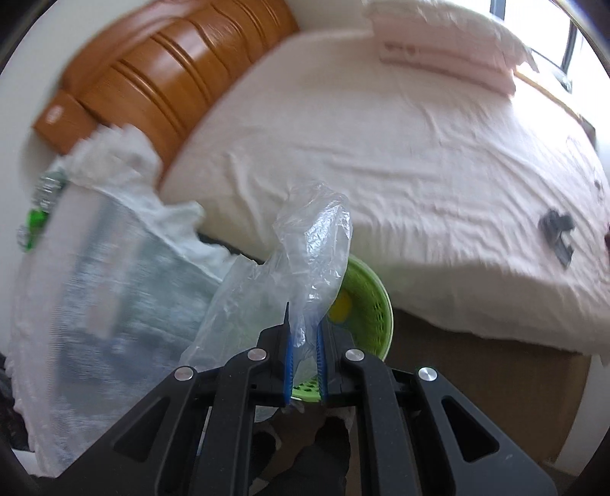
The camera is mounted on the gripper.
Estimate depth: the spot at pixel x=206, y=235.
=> 58.0 centimeters or so.
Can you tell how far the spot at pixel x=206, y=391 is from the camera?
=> 6.2 centimeters, roughly.
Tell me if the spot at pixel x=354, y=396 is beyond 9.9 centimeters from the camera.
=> no
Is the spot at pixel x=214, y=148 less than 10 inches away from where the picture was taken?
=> no
